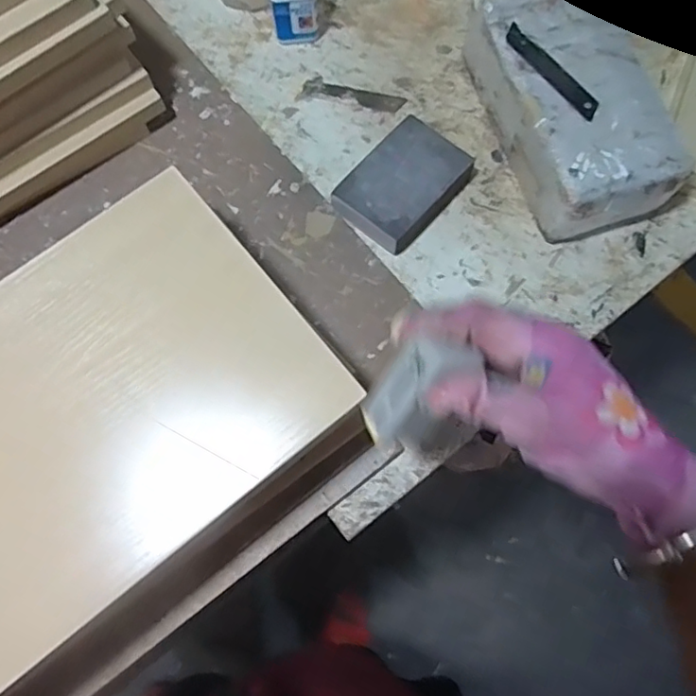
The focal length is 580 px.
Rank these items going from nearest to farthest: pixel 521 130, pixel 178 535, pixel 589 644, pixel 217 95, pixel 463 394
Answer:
pixel 463 394
pixel 178 535
pixel 521 130
pixel 217 95
pixel 589 644

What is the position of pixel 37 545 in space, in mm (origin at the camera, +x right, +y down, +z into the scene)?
(-164, 104, 307)

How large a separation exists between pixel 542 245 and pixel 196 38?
371 mm

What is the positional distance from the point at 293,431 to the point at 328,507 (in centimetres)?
10.4

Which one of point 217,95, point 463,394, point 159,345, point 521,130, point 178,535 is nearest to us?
point 463,394

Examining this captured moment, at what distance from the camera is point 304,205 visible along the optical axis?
1.539 ft

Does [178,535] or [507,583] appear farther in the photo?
[507,583]

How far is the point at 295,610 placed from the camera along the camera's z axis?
119.1cm

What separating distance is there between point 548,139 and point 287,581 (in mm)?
1038

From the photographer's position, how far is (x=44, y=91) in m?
0.415

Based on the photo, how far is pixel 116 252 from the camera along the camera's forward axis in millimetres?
354

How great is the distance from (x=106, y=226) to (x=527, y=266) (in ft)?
1.021

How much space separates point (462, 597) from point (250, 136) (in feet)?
3.495

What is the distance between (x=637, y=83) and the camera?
17.45 inches

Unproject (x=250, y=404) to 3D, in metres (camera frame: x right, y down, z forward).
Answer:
(-0.056, 0.032, 0.331)

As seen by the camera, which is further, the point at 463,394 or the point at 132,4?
the point at 132,4

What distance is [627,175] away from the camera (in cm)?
41.5

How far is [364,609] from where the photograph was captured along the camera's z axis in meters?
1.189

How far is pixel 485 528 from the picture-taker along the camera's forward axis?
48.65 inches

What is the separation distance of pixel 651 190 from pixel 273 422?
1.068 ft

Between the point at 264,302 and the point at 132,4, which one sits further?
the point at 132,4

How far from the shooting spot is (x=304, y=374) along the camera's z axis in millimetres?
335

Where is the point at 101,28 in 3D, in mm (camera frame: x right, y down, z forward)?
(-174, -225, 410)
